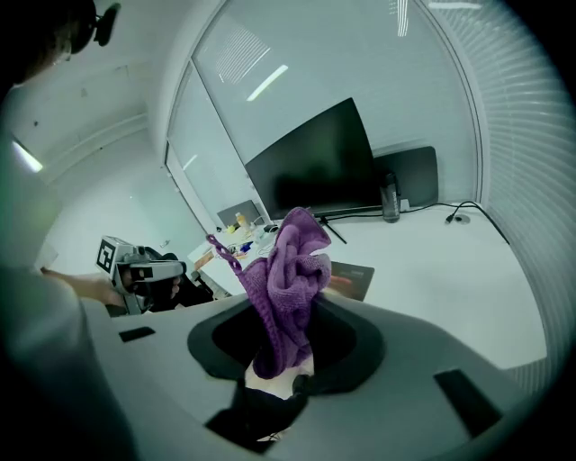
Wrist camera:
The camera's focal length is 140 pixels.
Pixel column 227, row 149 appears at a camera distance of 915 mm.
Pixel column 353, row 138 and pixel column 252, row 197 differ in depth, and the closer of them is pixel column 353, row 138.
The difference in camera distance, pixel column 173, row 251 minus pixel column 265, row 250, is 1403 mm.
By my estimate, pixel column 321, row 120 is 366 mm from the camera.
